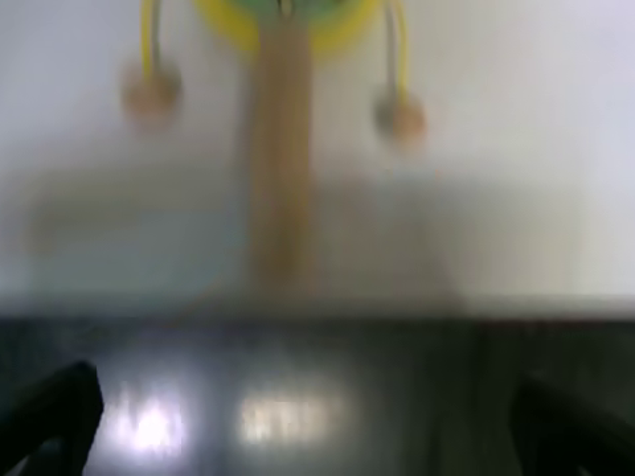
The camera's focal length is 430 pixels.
> Work out how far the spot at (496, 266) is from the camera's viewpoint.
(A) 508 mm (B) 334 mm (C) 220 mm
(C)
> I'd like the distance from the camera to the spot at (320, 296).
(A) 114 mm (B) 203 mm
(B)
> Give the depth of the spot at (91, 213) relative to the camera.
(A) 181 mm (B) 93 mm
(A)
> How far away does the spot at (5, 368) sit from the point where this was shot?
(A) 175 mm (B) 122 mm
(A)
> From the camera, how far is the spot at (361, 107)?
(A) 205 mm (B) 110 mm
(A)
> Based on this photo, what's the distance between the spot at (91, 213) and the spot at (320, 296)?
(A) 275 mm (B) 171 mm (C) 67 mm (D) 107 mm
(D)
